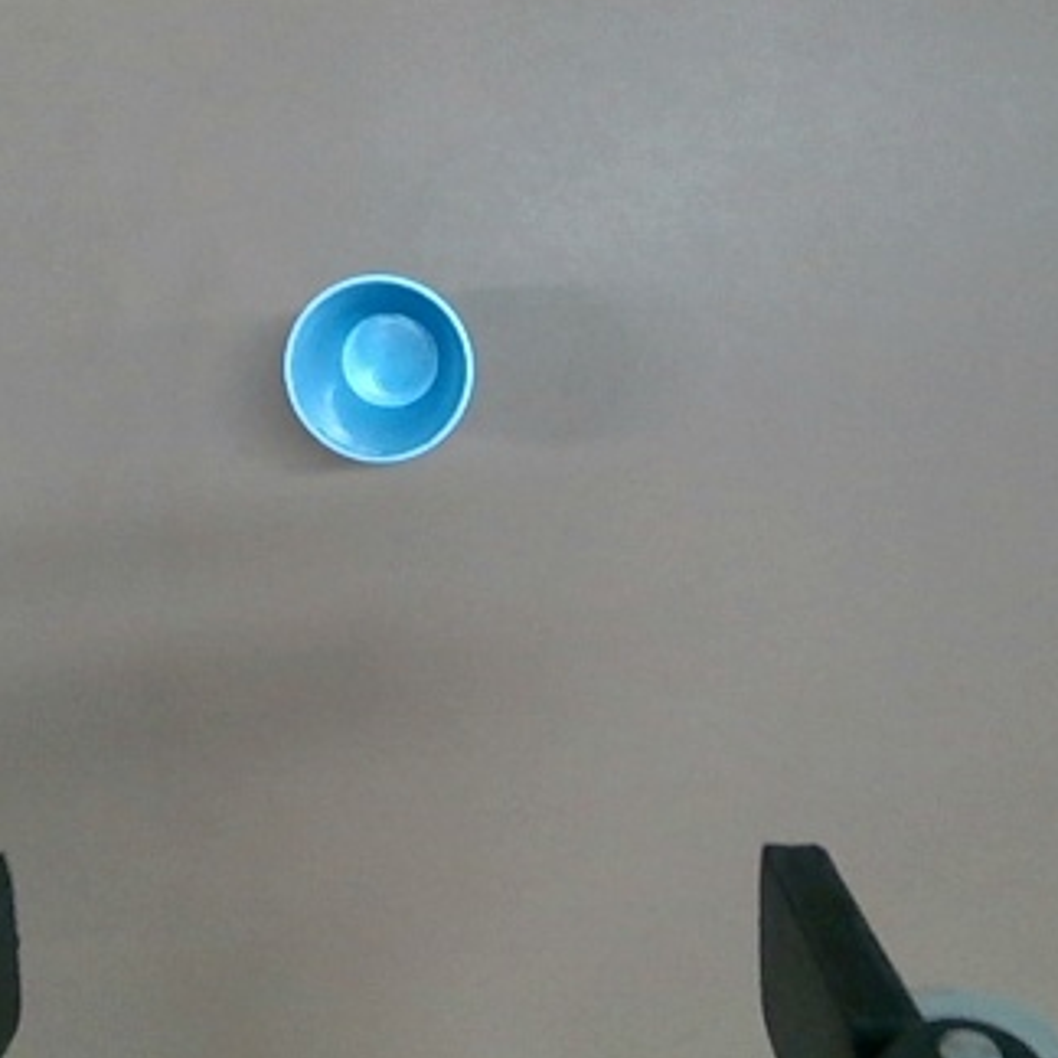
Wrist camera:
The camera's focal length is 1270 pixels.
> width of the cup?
3 in
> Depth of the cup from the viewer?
25 in
